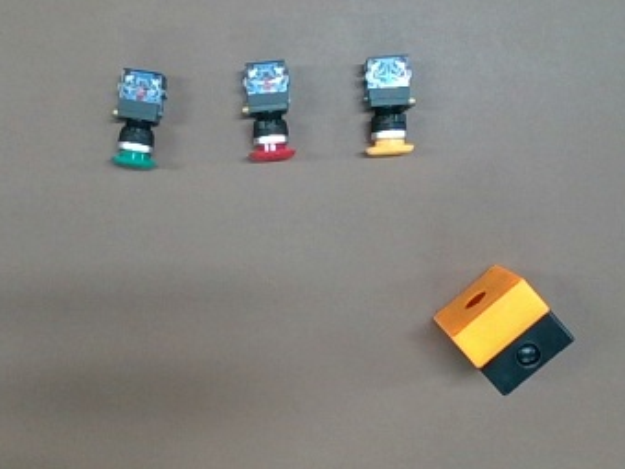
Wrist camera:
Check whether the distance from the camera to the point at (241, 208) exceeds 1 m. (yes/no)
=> no
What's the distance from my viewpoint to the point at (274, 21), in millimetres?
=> 602
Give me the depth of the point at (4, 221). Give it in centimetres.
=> 61.1
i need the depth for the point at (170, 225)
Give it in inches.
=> 24.3
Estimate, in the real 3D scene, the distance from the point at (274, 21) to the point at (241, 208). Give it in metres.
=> 0.160
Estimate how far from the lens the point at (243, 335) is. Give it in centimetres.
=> 63.2
